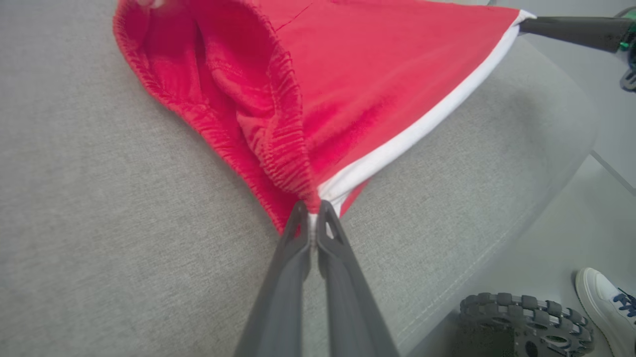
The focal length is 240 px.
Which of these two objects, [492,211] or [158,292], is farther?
[492,211]

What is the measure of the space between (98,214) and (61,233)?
1.7cm

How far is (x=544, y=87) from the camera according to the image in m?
0.27

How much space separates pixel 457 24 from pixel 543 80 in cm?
16.5

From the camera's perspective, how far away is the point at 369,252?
148 millimetres

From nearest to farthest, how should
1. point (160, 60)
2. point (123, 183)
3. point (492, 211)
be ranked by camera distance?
point (123, 183)
point (160, 60)
point (492, 211)

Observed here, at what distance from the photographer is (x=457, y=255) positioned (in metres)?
0.17

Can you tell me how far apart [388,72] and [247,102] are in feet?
0.35

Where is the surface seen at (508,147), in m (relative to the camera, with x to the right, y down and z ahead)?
(0.172, -0.037, 0.218)

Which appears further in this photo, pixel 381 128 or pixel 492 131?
pixel 492 131

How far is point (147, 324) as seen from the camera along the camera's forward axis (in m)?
0.11

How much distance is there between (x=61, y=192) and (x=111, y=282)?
53 millimetres

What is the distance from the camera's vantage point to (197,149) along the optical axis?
0.15 metres

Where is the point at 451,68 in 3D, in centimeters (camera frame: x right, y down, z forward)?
(9.4, -8.5, 17.1)

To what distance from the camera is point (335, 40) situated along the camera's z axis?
0.19 metres

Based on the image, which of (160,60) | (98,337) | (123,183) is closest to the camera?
(98,337)

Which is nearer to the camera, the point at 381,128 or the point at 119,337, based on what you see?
the point at 119,337

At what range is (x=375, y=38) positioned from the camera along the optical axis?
0.646 ft

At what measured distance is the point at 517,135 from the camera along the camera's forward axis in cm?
22.8

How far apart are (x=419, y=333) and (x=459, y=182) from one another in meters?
0.11

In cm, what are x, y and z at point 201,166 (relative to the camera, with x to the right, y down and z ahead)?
(-7.1, -1.2, 14.5)

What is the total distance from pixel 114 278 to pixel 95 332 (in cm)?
2.3

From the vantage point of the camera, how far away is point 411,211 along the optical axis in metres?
0.17
